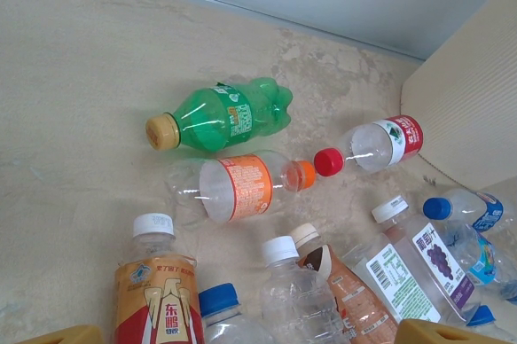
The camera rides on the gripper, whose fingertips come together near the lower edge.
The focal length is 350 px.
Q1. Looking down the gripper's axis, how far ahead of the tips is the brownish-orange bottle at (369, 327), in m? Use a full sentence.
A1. In the gripper's forward direction, the gap from the tips to the brownish-orange bottle at (369, 327) measures 0.154m.

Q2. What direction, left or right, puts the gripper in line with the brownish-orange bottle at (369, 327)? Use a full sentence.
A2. The lateral correction needed for the brownish-orange bottle at (369, 327) is to the right.

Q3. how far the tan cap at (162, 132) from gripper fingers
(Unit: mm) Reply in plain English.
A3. Straight-line range from the fingertips to the tan cap at (162, 132): 237mm.

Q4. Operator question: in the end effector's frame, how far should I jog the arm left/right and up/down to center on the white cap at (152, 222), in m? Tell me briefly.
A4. You'd move 0.069m to the left and 0.049m down.

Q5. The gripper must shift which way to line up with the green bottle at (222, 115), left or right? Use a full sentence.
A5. For alignment with the green bottle at (222, 115), the direction of travel is left.

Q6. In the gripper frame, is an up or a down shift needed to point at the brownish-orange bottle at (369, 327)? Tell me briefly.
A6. Move the gripper down.

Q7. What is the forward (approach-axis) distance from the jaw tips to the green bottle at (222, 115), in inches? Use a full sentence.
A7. The forward distance from the fingertips along the gripper's pointing direction to the green bottle at (222, 115) is 9.9in.

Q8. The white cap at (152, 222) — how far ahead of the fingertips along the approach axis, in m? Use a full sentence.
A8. The forward distance from the fingertips along the gripper's pointing direction to the white cap at (152, 222) is 0.158m.

